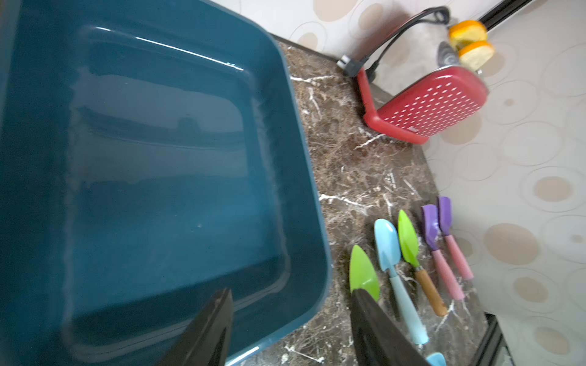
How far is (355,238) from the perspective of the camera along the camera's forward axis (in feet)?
1.22

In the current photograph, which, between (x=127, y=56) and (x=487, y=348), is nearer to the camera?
(x=127, y=56)

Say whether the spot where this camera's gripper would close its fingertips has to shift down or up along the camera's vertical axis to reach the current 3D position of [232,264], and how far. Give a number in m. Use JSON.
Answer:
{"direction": "down", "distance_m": 0.038}

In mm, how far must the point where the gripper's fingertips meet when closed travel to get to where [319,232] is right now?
153

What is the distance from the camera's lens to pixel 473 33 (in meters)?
0.40

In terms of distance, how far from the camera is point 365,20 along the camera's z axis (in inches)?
19.06

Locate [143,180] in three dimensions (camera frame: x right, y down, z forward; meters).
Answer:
(-0.155, -0.002, 0.216)

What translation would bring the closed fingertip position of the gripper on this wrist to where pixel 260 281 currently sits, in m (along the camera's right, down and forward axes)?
(-0.037, 0.062, 0.153)

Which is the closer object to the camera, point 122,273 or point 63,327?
point 63,327

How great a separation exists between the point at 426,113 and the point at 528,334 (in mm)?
623

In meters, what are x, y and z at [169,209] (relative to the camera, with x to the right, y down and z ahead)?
(-0.130, 0.027, 0.220)

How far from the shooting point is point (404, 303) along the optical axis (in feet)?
1.21

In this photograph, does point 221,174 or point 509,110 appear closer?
point 221,174

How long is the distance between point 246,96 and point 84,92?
184 mm

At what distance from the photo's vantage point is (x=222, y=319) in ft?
0.27

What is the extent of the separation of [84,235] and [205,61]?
0.769 feet

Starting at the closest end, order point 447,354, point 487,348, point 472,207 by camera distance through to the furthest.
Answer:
point 447,354 < point 487,348 < point 472,207

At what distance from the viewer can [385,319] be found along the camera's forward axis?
0.07 m

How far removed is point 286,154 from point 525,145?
2.156 ft

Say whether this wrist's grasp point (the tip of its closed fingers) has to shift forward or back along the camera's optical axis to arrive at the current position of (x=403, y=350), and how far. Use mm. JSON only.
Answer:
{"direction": "back", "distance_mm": 35}

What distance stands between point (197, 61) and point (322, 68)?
0.978 feet

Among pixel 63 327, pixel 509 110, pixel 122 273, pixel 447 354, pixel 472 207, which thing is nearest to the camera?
pixel 63 327

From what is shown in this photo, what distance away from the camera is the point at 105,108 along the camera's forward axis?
0.22m

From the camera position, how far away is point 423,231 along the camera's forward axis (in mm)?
502

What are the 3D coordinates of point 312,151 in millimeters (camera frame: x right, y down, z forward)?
(41, -55, 379)

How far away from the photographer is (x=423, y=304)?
427mm

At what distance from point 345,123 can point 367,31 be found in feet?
0.81
